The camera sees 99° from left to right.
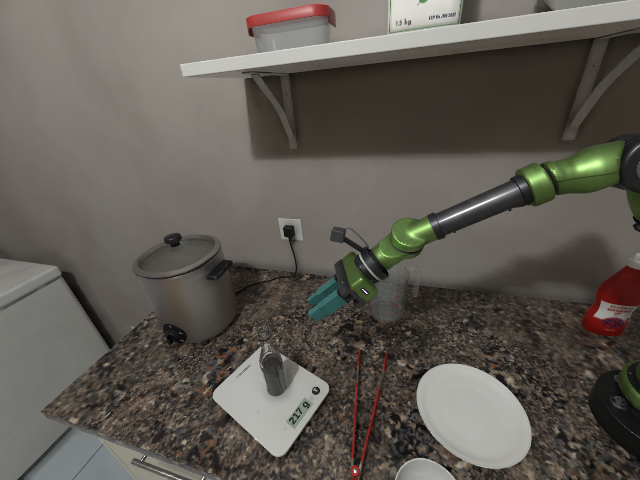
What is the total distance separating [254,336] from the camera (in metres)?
0.77

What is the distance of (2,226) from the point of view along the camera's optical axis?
1464mm

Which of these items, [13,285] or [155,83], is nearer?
[155,83]

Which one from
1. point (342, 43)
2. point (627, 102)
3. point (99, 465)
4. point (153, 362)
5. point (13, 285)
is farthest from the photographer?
point (99, 465)

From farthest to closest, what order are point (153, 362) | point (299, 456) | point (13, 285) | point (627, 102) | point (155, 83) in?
1. point (13, 285)
2. point (155, 83)
3. point (153, 362)
4. point (627, 102)
5. point (299, 456)

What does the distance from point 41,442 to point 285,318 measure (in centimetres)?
156.5

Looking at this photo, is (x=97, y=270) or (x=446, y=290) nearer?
(x=446, y=290)

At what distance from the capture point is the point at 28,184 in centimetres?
123.1

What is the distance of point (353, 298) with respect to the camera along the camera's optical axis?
47.9 cm

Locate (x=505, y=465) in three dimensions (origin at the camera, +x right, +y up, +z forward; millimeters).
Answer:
(310, -377, 458)

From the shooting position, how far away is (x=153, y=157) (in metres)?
0.96

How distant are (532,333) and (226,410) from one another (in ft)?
2.51

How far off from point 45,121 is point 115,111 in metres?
0.36

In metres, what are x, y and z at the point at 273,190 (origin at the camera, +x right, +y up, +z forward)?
(-0.151, 0.161, 0.891)

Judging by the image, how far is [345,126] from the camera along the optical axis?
0.73 meters

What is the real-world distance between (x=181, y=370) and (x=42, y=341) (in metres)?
1.18

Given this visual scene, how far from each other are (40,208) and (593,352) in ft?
6.92

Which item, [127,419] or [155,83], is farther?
[155,83]

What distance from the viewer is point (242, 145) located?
0.84m

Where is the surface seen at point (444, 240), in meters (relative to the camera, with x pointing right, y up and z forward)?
(0.368, -0.001, 0.810)

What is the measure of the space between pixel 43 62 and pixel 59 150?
311 millimetres

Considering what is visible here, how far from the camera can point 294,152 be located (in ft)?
2.65

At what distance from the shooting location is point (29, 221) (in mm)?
1370
